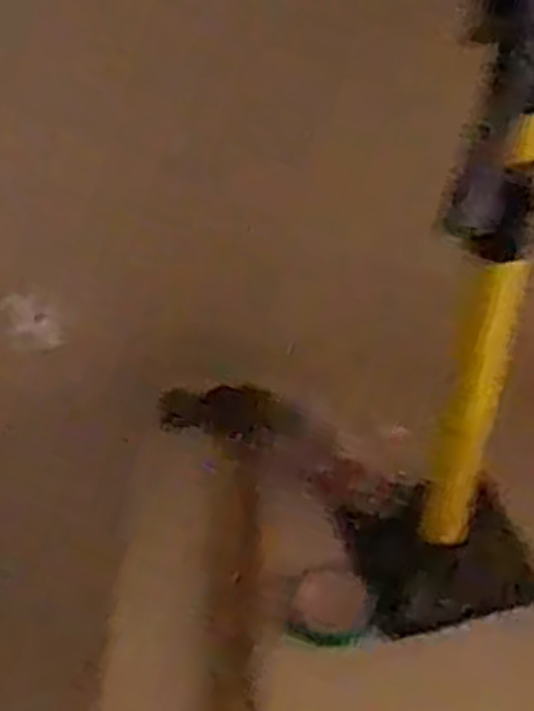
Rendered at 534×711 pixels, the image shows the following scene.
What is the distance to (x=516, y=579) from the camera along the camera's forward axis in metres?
0.746

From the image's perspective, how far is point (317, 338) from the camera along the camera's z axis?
2.609 feet

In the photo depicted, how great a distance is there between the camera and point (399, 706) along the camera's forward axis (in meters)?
1.284

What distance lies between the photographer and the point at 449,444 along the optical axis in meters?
0.736

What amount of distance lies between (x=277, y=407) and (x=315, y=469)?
0.059 meters

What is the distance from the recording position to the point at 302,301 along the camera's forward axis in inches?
31.27

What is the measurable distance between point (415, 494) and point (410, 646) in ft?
1.963

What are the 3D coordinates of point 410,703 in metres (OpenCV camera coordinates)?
(0.185, 0.446, 1.282)

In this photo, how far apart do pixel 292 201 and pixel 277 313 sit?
91 mm

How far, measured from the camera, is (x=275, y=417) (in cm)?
78.2

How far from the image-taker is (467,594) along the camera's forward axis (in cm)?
74.5

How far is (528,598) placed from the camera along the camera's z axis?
74.7cm

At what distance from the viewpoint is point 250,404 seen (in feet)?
2.591

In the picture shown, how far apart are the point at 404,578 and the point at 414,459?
0.089 metres

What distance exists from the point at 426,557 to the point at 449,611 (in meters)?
0.042

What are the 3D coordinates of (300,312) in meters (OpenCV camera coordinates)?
(0.028, -0.035, 0.794)

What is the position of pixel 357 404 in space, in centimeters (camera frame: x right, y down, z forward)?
(7.2, 3.8, 78.0)
